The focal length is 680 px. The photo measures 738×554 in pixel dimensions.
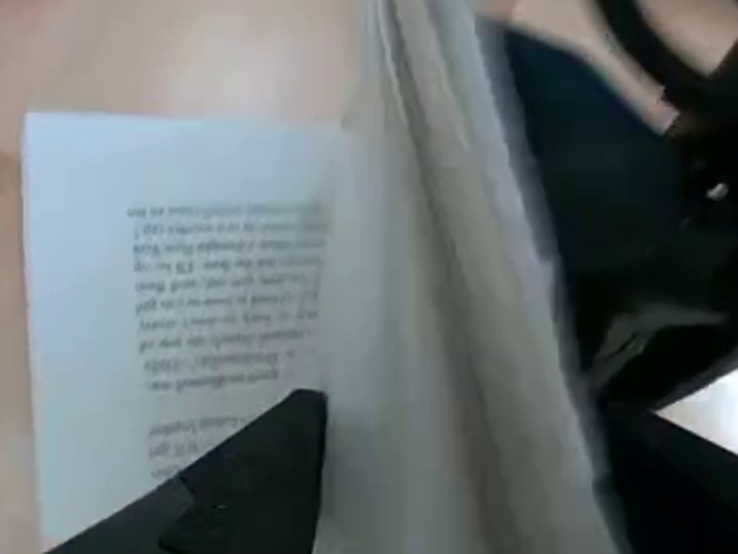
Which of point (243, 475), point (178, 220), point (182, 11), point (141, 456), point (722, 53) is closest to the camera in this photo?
point (243, 475)

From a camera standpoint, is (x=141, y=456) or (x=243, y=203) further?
(x=243, y=203)

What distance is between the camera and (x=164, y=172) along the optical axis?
20.3 cm

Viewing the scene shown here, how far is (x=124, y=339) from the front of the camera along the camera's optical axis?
7.16 inches

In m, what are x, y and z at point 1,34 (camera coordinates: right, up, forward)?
(-0.105, 0.069, 0.202)

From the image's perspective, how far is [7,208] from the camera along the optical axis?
18.5 centimetres

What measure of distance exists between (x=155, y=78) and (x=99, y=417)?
0.343 ft

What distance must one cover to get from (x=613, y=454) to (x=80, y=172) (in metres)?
0.164

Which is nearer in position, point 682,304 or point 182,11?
point 682,304

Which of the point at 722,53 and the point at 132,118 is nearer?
the point at 132,118

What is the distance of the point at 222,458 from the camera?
7.8 cm

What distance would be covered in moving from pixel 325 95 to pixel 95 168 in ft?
0.256

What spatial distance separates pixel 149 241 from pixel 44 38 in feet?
0.229

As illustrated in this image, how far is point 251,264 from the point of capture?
201 mm

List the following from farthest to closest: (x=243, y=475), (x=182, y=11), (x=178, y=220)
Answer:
(x=182, y=11) > (x=178, y=220) > (x=243, y=475)

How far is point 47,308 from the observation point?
0.179m

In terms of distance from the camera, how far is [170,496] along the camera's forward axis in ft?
0.226

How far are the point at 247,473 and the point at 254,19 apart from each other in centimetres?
19.5

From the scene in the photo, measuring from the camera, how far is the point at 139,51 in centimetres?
21.5

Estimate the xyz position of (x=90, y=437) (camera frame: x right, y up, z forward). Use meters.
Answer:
(-0.069, -0.040, 0.170)

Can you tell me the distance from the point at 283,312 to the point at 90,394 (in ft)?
0.182

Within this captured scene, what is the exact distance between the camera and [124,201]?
0.643ft

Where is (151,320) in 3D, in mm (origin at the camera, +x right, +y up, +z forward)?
(-58, -12, 186)
